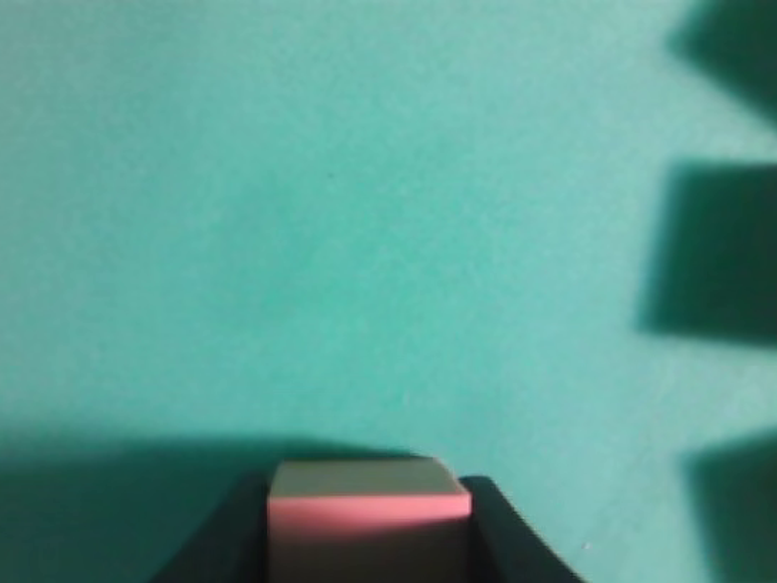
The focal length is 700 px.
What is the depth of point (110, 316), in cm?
12.5
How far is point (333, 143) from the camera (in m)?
0.12
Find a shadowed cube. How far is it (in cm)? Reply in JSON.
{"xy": [369, 546], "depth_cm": 10.1}
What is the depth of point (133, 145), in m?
0.12
